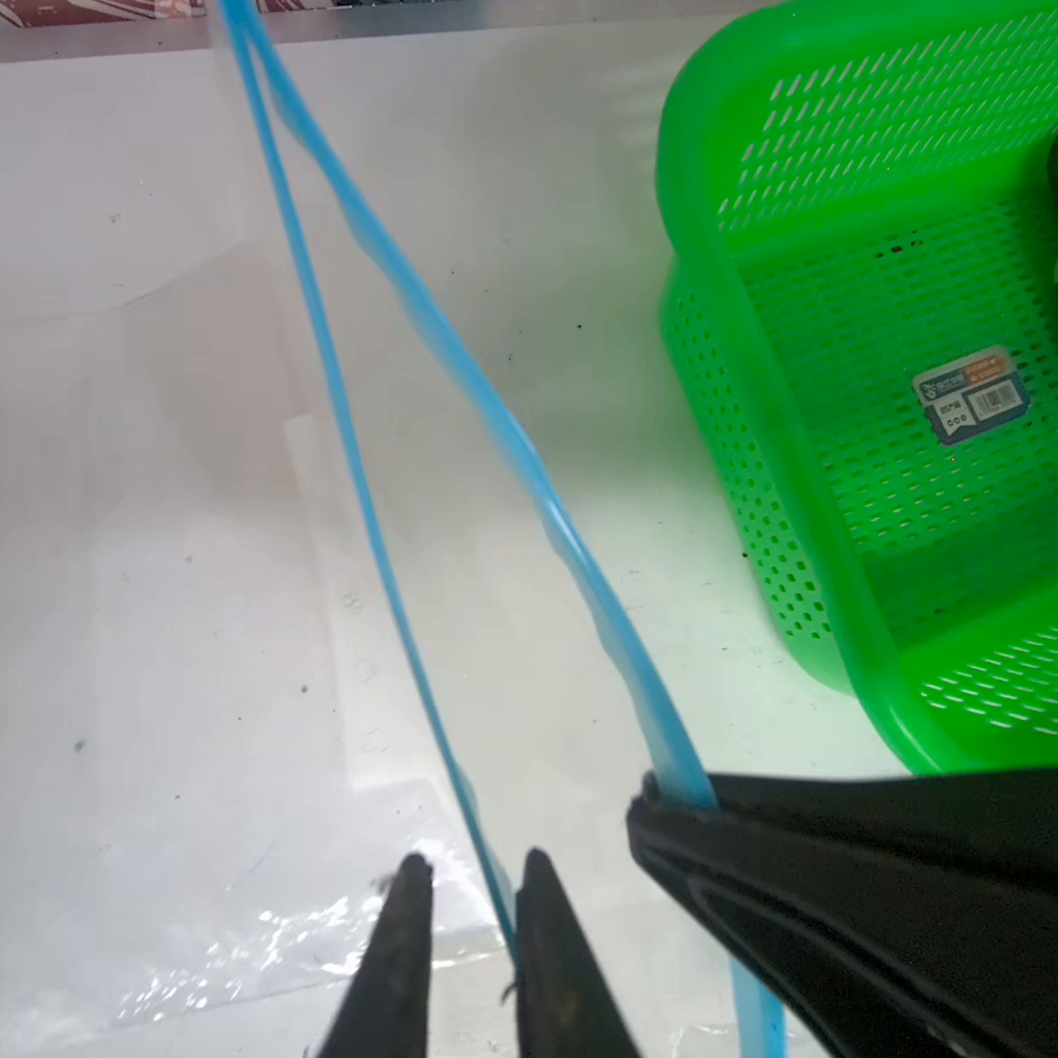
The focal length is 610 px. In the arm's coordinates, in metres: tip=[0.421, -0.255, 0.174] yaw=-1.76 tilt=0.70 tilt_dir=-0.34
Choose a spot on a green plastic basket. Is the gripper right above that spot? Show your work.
Green plastic basket: pixel (1035, 626)
Spot straight below the gripper: (425, 758)
Error right in the image: about 0.269 m
Error up in the image: about 0.048 m
Image right, in the arm's axes = (cos(yaw), sin(yaw)) = (cos(-1.76), sin(-1.76)) = (-0.188, -0.982)
Image up, in the arm's axes = (-sin(yaw), cos(yaw)) = (0.982, -0.188)
Move = error right * image right + error up * image up = 0.269 * (-0.188, -0.982) + 0.048 * (0.982, -0.188) = (-0.003, -0.273) m
New position = tip + move = (0.421, -0.255) + (-0.003, -0.273) = (0.418, -0.528) m
Distance to move = sqrt((-0.003)^2 + (-0.273)^2) = 0.273 m
Lined up (within 0.02 m)? 0.273 >= 0.02, so no
